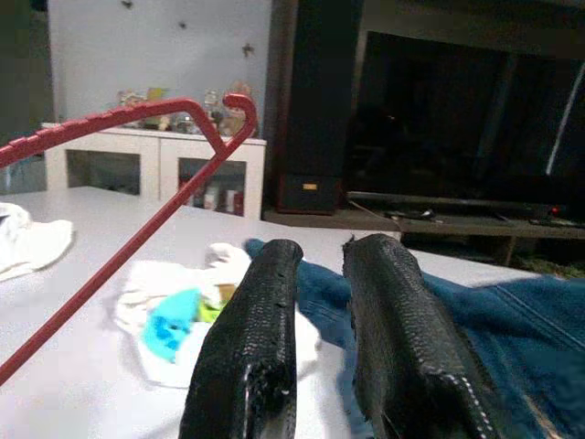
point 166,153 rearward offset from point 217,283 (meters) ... 0.916
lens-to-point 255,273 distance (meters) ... 0.079
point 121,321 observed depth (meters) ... 0.393
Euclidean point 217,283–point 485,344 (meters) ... 0.280
